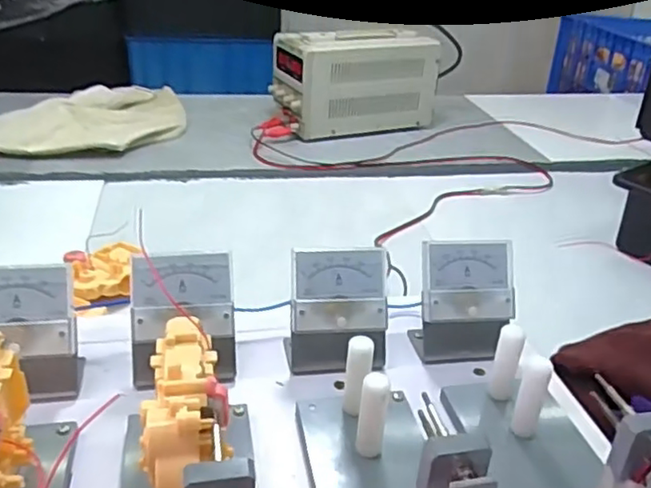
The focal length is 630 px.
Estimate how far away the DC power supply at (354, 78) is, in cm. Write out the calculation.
Edge pixels: (269, 87), (437, 80)
Real size ≈ 28.9 cm
Apparent size = √((437 - 269)² + (87 - 80)²) = 168 px
Distance from the camera = focal length × real size / apparent size = 630 × 28.9 / 168 = 108.4 cm
